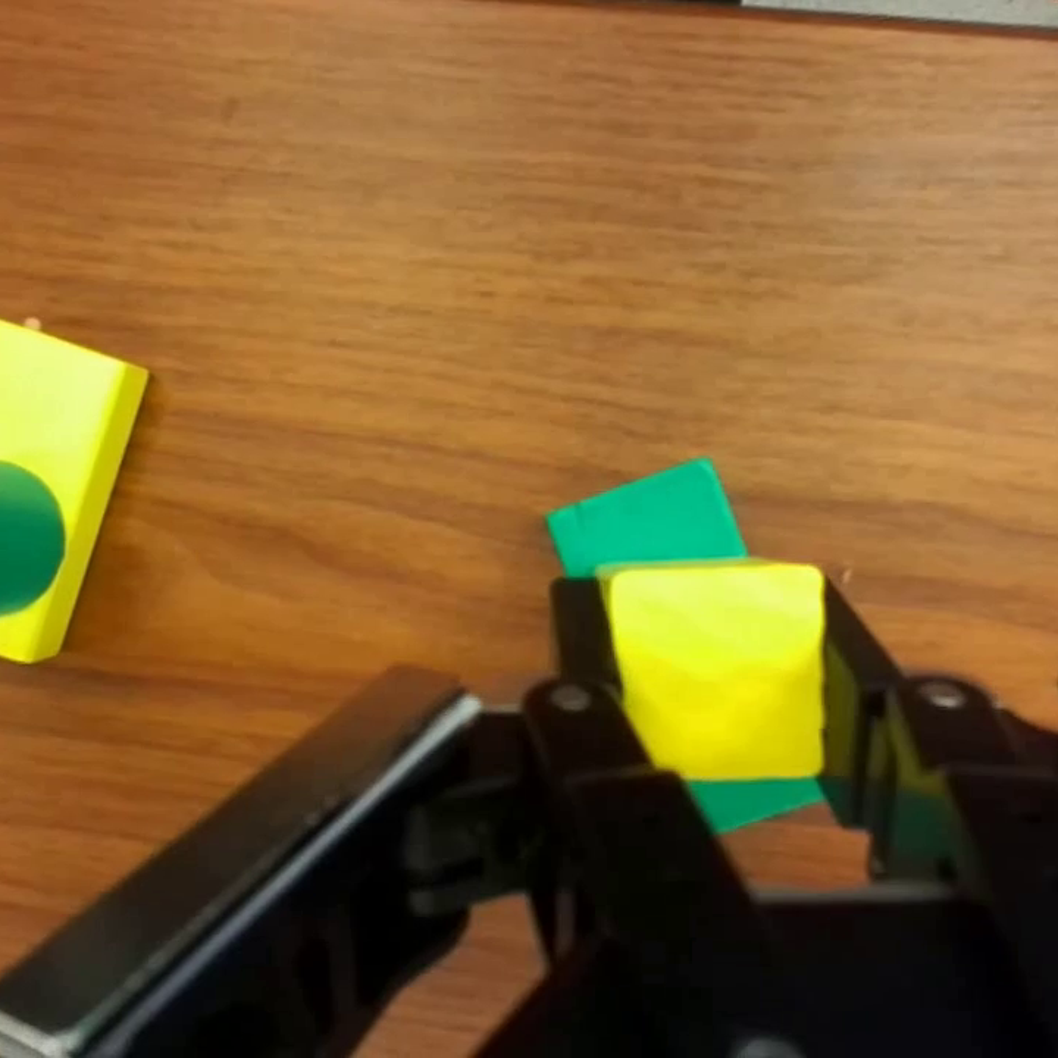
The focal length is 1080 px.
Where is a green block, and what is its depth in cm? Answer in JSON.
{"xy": [656, 520], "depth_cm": 17.9}
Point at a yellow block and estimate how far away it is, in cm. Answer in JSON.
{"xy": [717, 675], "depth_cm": 15.8}
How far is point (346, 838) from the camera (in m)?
0.102
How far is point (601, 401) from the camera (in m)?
0.209
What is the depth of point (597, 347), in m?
0.209
